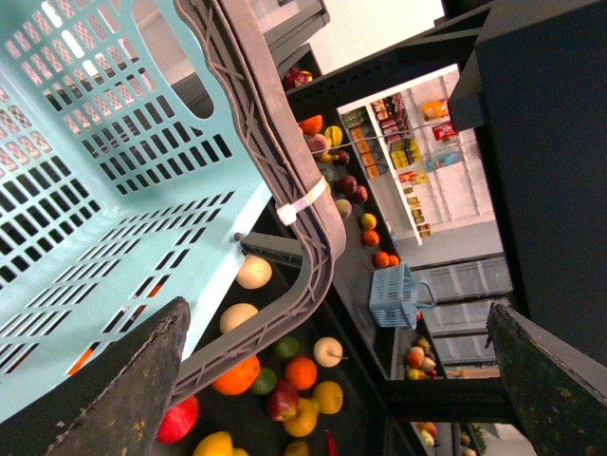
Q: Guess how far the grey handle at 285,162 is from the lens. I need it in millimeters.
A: Around 173 millimeters.
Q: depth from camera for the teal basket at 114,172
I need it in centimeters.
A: Around 41.5 centimeters.
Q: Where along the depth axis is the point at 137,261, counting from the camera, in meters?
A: Around 0.321 meters.
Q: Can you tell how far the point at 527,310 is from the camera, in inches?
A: Around 17.2 inches.
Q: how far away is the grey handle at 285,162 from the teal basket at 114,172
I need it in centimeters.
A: Around 31.6 centimeters.
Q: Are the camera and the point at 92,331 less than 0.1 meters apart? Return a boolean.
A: False
